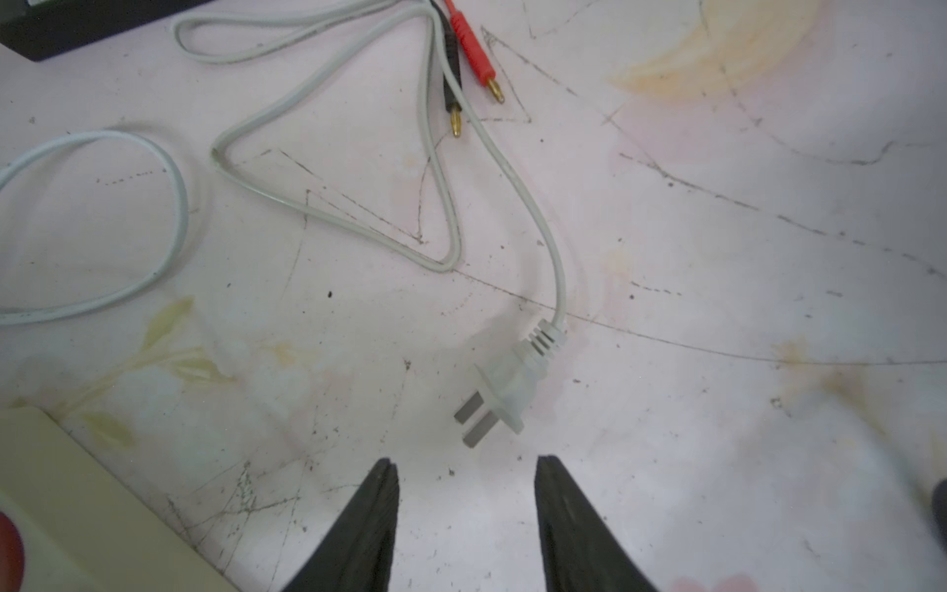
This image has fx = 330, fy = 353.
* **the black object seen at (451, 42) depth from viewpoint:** 15.2 centimeters
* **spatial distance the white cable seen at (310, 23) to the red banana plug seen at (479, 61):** 8.5 centimeters
